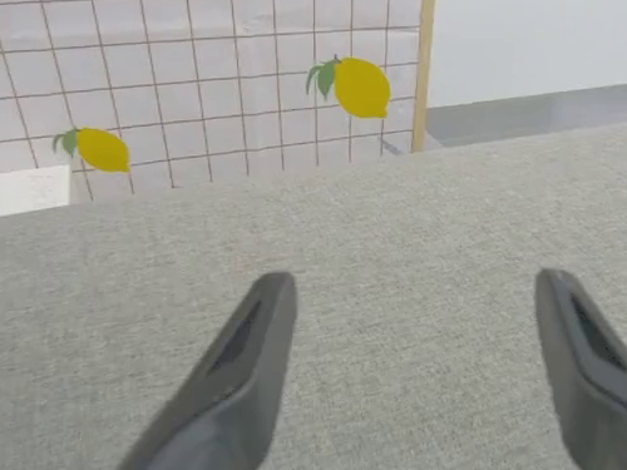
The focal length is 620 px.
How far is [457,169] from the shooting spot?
12.54 inches

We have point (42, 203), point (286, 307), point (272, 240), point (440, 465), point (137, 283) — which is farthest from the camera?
point (42, 203)

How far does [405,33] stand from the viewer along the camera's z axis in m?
0.802

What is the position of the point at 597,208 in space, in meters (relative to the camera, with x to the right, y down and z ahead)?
(0.133, -0.013, 0.272)

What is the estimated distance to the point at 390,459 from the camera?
161 mm

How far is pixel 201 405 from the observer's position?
0.080 m

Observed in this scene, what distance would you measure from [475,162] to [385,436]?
200 mm

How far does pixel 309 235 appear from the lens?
10.28 inches

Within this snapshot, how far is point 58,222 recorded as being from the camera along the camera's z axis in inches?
11.13

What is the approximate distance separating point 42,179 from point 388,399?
2.190 feet

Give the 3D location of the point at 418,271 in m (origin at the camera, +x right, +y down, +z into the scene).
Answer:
(0.041, 0.014, 0.232)

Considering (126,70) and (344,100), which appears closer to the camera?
(126,70)

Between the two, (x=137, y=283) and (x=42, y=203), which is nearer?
(x=137, y=283)

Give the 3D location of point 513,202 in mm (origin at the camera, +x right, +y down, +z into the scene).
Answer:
(94, -16, 279)

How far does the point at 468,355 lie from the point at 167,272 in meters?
0.118

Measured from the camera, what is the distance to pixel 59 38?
27.30 inches

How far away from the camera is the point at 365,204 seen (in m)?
0.283

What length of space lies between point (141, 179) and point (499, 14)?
25.51 inches

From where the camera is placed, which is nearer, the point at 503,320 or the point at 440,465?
the point at 440,465

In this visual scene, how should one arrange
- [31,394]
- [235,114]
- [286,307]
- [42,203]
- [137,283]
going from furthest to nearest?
[235,114] → [42,203] → [137,283] → [31,394] → [286,307]

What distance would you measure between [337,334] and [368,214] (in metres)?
0.083

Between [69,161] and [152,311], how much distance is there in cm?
60.9

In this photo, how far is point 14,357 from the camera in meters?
0.201
